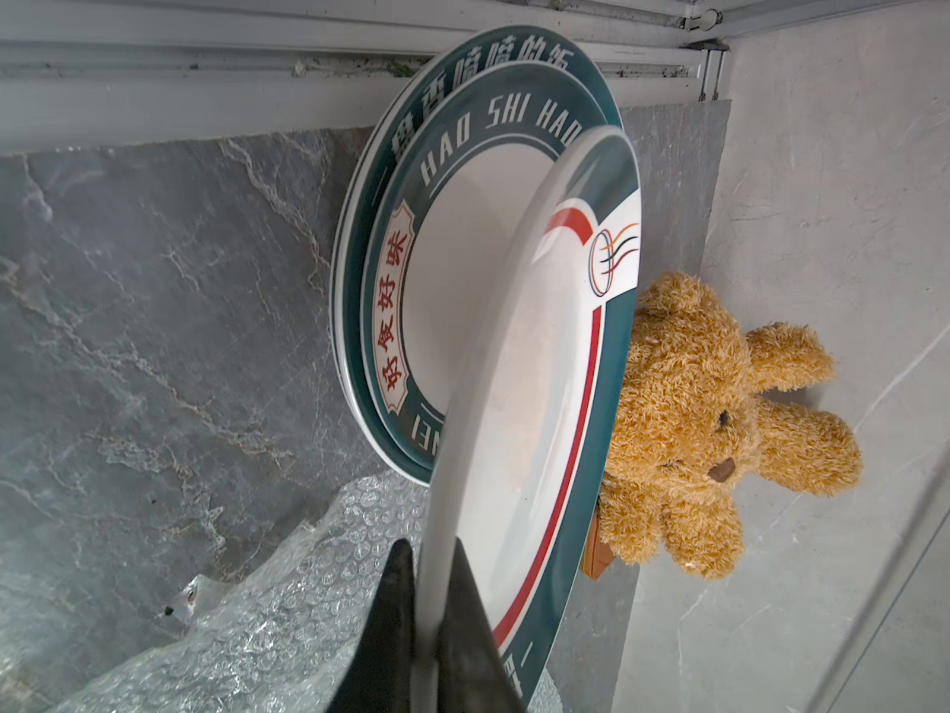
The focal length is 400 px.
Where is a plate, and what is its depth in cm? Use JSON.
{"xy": [490, 142], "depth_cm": 16.0}
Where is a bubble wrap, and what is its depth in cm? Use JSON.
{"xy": [265, 652], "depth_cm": 18.3}
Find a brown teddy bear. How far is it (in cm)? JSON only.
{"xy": [700, 432], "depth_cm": 23.9}
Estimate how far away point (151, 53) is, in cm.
11.6
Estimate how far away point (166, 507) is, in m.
0.14
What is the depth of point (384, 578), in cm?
8.0
